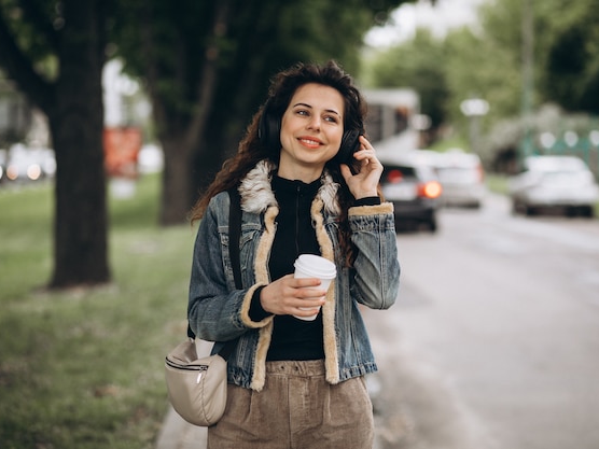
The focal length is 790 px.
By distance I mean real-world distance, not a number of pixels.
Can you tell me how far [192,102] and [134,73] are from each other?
11.4 ft

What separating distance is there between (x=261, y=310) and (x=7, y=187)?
40677 mm

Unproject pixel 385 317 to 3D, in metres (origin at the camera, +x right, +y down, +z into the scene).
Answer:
(1.02, 1.10, 9.46)

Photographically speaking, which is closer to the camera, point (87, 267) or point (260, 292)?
point (260, 292)

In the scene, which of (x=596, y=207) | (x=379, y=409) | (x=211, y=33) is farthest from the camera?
(x=596, y=207)

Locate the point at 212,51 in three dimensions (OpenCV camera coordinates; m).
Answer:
(-1.86, -3.73, 17.04)

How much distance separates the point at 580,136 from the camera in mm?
41361

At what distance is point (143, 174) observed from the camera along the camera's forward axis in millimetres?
52507

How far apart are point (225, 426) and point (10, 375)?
3994 mm

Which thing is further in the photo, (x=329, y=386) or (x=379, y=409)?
(x=379, y=409)

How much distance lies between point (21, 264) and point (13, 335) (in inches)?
250

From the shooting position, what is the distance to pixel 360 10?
1915 cm

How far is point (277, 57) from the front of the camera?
22.8 metres

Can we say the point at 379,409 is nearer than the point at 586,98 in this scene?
Yes

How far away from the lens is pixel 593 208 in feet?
74.3

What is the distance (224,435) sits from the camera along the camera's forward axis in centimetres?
237

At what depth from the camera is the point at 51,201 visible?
3096 centimetres

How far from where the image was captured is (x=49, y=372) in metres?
6.06

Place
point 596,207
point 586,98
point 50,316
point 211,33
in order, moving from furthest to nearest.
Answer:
point 586,98 → point 596,207 → point 211,33 → point 50,316

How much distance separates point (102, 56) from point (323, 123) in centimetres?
829

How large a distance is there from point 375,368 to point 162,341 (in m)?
4.81

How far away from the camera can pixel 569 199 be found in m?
22.4

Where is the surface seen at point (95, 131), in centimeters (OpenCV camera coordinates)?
(-254, -115, 984)
